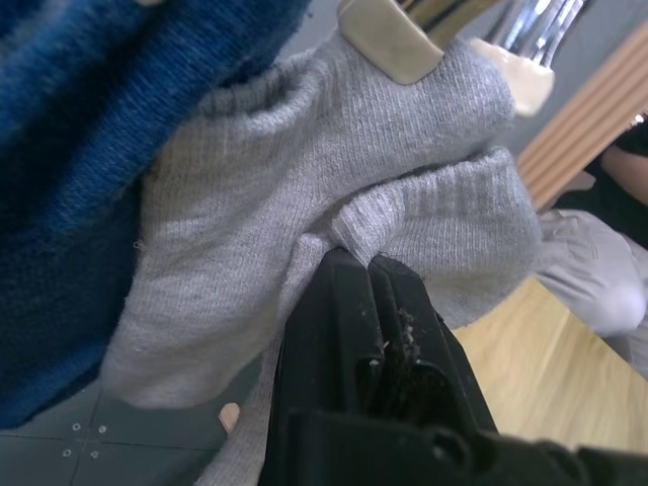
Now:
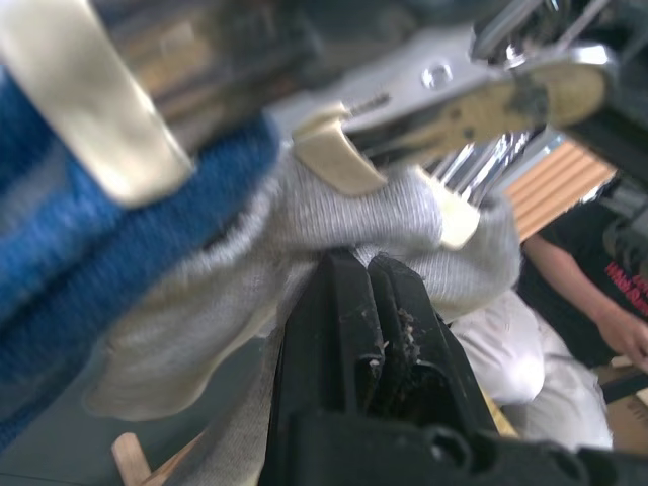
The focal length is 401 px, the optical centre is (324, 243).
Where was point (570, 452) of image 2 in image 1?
on the gripper
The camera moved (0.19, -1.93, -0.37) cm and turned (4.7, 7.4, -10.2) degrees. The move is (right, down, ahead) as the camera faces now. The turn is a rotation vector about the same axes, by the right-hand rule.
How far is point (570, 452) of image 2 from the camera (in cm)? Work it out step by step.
Match in image 1: it moves with the camera, so can't triangulate
Estimated depth ≈ 5.3 cm
